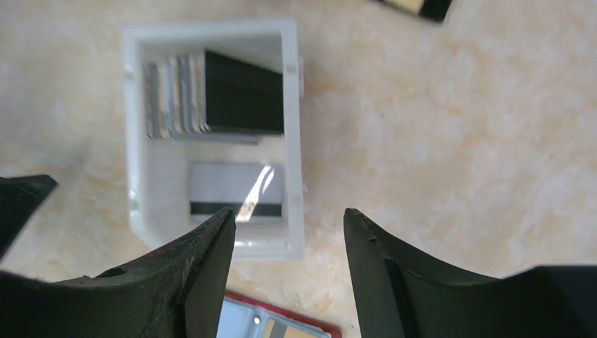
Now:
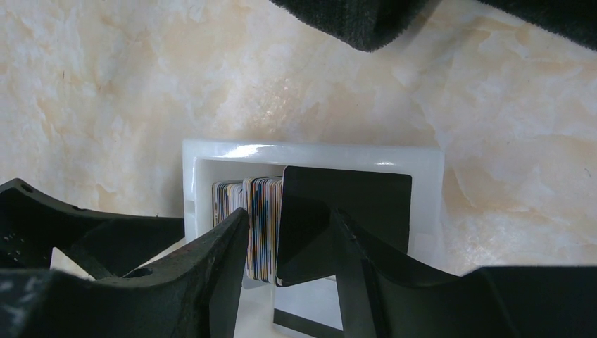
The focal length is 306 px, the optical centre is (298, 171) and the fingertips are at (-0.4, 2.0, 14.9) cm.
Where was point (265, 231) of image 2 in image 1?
[189, 91]
